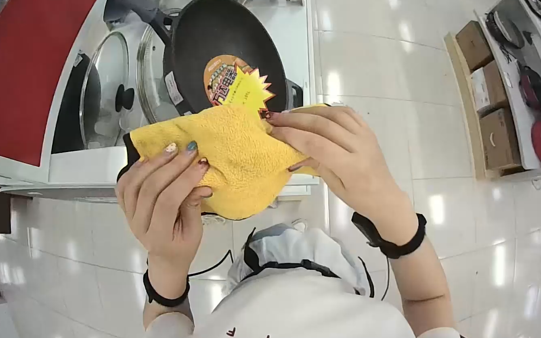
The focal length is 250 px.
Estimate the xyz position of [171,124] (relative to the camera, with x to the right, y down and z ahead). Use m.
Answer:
(-0.093, -0.041, 0.216)

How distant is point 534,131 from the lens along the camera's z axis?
3.172ft

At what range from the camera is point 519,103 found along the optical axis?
3.395 feet

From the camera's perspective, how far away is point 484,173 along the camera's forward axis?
144.9cm

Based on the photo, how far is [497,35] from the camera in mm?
1143

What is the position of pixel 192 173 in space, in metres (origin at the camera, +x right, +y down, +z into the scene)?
(-0.066, 0.004, 0.204)

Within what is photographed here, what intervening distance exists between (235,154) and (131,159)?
0.112 m

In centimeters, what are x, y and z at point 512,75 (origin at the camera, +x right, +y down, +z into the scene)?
(174.2, -74.5, 107.2)

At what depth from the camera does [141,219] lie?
19.5cm

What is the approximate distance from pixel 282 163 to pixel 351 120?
3.34 inches

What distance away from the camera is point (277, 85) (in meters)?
0.592

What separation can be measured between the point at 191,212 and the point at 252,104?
388 mm

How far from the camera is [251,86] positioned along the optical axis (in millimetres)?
571

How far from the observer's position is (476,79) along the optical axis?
1444mm

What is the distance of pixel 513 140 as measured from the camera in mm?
1097
